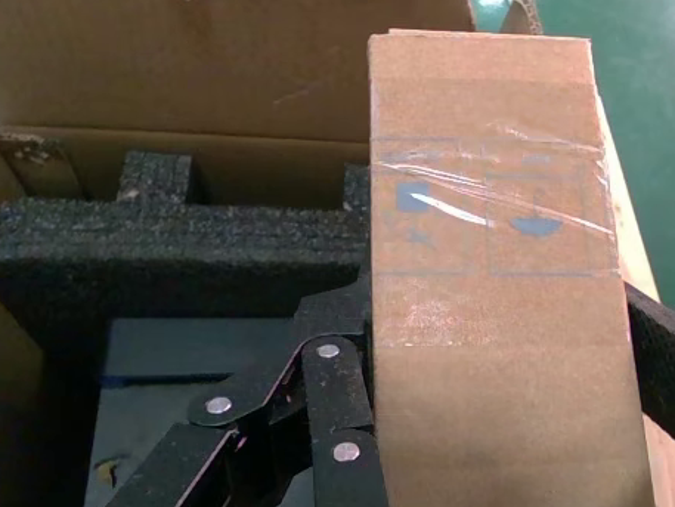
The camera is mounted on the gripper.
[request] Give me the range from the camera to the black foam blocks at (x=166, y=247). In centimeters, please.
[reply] I'd estimate 40.0 centimeters.
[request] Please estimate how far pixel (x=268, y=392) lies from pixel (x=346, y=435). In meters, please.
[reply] Just about 0.020 meters.
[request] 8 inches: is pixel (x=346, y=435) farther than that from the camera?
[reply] No
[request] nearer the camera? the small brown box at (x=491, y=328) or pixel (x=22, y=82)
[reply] The small brown box at (x=491, y=328), it seems.
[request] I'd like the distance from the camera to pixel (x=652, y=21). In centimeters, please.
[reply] Its depth is about 170.9 centimeters.
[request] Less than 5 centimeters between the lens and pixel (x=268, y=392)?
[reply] No
